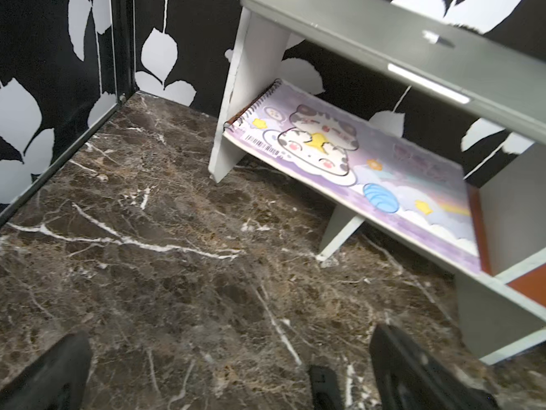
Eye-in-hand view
(1) What's the z-distance of the spot at column 196, row 177 from the camera?
Solution: about 430mm
(2) What's the z-distance of the spot at column 61, row 109 from the camera?
Solution: about 364mm
(3) What's the z-distance of the spot at column 502, row 316 from the camera?
Solution: about 369mm
(4) What's the z-distance of the spot at column 201, row 345 from the camera?
Solution: about 286mm
(5) What's the z-distance of the spot at column 149, row 17 from the camera?
Solution: about 459mm
(6) What's the z-distance of the spot at column 77, row 263 from the camera?
Solution: about 284mm
